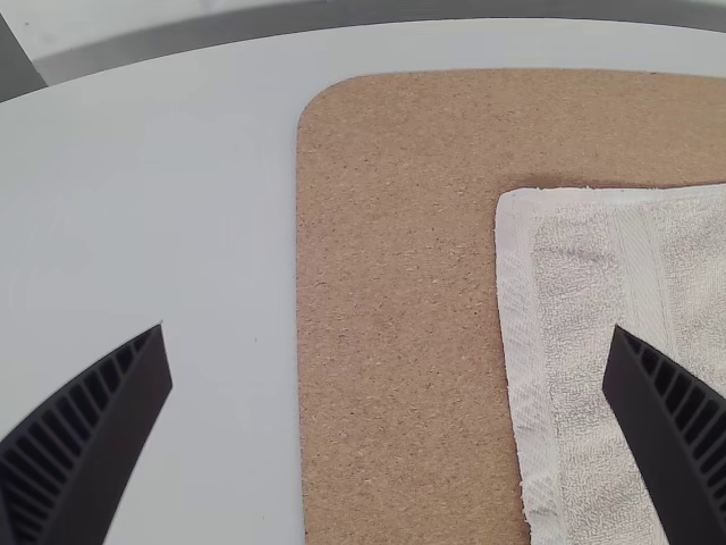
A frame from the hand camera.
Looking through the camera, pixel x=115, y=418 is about 99 millimetres away.
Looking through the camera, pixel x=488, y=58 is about 346 millimetres away.
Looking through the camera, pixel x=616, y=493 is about 255 millimetres away.
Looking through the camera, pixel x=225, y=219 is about 311 millimetres away.
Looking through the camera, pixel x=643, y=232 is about 298 millimetres away.
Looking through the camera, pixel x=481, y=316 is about 287 millimetres away.
